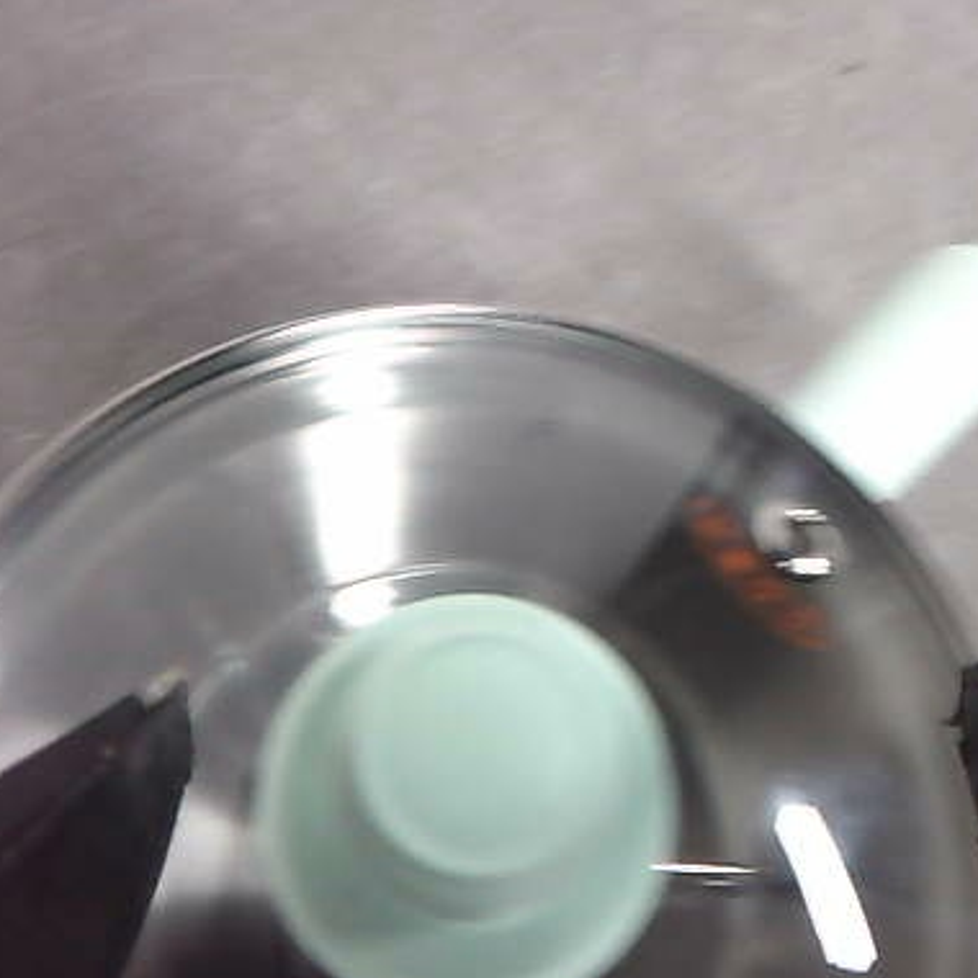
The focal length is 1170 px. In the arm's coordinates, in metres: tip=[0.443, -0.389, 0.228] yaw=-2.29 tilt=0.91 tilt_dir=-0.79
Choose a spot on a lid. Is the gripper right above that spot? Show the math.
Lid: pixel (276, 526)
Going straight down, the gripper lands at: (586, 706)
Gap right in the image: about -0.049 m
Gap up in the image: about 0.054 m
Image right, in the arm's axes = (cos(yaw), sin(yaw)) = (cos(-2.29), sin(-2.29)) = (-0.659, -0.752)
Image up, in the arm's axes = (-sin(yaw), cos(yaw)) = (0.752, -0.659)
Move = gap right * image right + gap up * image up = -0.049 * (-0.659, -0.752) + 0.054 * (0.752, -0.659) = (0.073, 0.001) m
Target = tip + move = (0.443, -0.389) + (0.073, 0.001) = (0.516, -0.388) m
Length of the move = sqrt(0.073^2 + 0.001^2) = 0.073 m
Lined up (within 0.02 m)? 0.073 >= 0.02, so no
